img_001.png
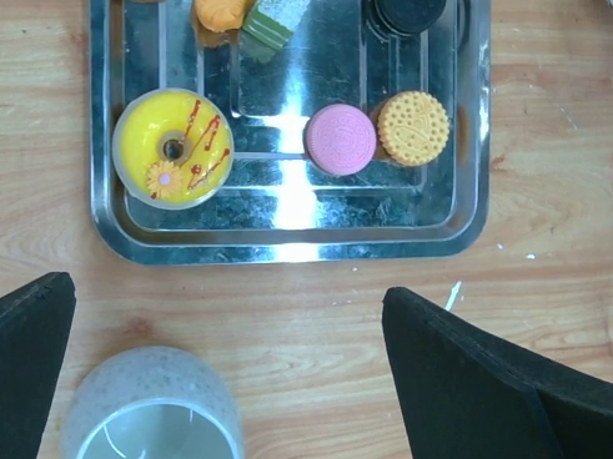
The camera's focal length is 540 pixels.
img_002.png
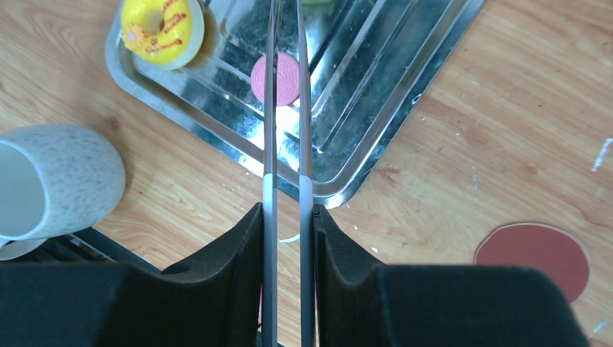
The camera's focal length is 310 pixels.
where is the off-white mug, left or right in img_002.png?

left

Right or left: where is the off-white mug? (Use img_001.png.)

left

